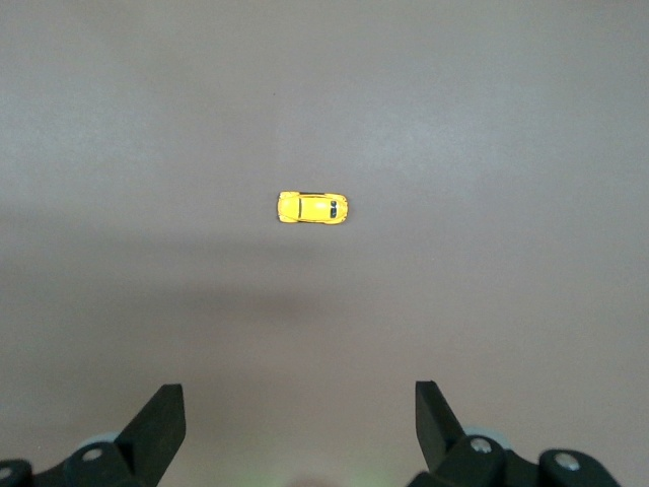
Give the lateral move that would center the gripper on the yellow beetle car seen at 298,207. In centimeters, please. Maybe 2.7cm left.
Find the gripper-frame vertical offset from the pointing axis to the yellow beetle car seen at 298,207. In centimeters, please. You'd move 6.6cm up.
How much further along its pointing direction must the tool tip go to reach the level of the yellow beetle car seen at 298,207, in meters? Around 0.432m to go.
